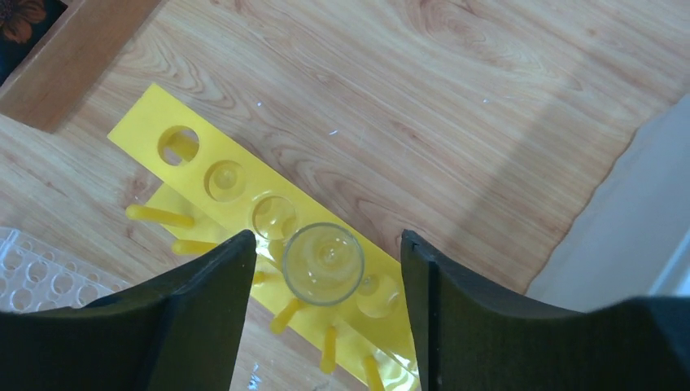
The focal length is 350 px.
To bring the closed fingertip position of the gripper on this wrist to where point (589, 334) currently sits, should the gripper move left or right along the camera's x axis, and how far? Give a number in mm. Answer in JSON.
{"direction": "right", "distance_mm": 35}

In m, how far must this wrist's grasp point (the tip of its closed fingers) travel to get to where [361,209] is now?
0.119

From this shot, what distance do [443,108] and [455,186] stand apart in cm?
6.4

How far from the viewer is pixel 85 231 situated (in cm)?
26.3

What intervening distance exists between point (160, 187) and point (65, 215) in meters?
0.083

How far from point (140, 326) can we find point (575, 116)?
1.061 ft

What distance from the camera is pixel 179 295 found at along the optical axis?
0.080m

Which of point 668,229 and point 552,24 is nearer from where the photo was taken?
point 668,229

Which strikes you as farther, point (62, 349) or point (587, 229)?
point (587, 229)

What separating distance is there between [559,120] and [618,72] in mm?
69

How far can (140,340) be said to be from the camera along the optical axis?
0.209 ft

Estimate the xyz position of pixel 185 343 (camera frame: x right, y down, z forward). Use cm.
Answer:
(-3.7, 3.5, 8.1)

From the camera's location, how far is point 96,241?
262mm

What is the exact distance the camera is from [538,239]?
10.34 inches

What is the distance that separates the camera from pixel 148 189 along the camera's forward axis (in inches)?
10.59

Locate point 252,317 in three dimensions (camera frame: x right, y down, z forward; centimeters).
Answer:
(-6.5, 9.0, 25.2)

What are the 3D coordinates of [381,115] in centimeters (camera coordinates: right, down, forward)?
(3.1, -6.2, 27.9)

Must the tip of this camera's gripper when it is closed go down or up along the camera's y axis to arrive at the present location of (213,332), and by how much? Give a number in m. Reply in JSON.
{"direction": "down", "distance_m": 0.020}

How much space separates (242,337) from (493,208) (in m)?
0.209

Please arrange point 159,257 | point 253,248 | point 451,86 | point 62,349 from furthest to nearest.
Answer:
point 451,86 → point 159,257 → point 253,248 → point 62,349

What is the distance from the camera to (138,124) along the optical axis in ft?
0.600

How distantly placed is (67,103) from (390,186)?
0.262m

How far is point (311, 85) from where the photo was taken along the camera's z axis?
0.284 m

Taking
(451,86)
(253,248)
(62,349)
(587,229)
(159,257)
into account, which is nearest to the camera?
(62,349)

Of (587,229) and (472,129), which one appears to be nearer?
(587,229)

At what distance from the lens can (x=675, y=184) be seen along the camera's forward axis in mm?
172

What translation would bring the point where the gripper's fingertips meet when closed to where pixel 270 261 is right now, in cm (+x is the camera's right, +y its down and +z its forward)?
(-2.9, 1.4, 2.2)
